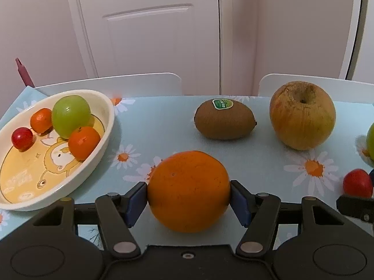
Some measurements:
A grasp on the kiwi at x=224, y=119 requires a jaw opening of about 4.4cm.
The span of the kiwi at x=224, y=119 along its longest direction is 6.5cm.
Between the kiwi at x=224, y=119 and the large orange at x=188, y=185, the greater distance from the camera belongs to the kiwi.
